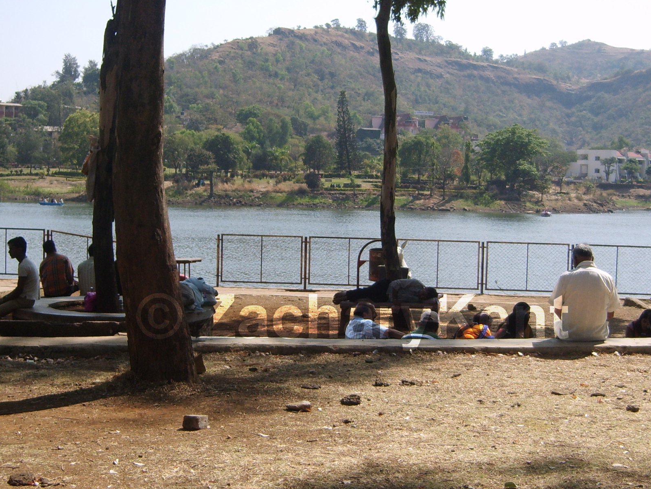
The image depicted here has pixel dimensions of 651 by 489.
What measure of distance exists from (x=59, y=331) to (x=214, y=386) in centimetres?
308

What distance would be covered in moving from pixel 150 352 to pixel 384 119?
8.84m

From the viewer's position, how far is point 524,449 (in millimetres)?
4453

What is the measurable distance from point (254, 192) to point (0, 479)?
6919cm

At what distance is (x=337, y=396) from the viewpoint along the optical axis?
565 centimetres

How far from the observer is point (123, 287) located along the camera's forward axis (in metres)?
5.90

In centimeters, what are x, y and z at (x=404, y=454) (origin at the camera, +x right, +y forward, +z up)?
(42, 435, -113)

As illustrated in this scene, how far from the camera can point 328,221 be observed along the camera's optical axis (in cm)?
5091

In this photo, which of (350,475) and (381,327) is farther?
(381,327)

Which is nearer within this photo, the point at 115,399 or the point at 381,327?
the point at 115,399

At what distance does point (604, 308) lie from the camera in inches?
283

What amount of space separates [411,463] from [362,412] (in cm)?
109

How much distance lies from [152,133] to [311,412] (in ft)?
7.42

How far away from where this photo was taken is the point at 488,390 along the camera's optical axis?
5.89m

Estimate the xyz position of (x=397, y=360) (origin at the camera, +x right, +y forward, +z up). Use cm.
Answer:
(61, 692, -99)

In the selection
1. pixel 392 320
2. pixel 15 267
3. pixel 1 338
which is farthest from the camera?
pixel 15 267

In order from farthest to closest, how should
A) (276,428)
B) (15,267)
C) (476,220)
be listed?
(476,220), (15,267), (276,428)

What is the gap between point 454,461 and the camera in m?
4.24

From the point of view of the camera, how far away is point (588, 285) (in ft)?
23.4

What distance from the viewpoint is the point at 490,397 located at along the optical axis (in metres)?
5.66

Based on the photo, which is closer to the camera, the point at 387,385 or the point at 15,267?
the point at 387,385

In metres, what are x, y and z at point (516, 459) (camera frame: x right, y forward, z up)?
(1.01, 4.27, -1.13)

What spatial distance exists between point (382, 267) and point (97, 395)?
307 inches
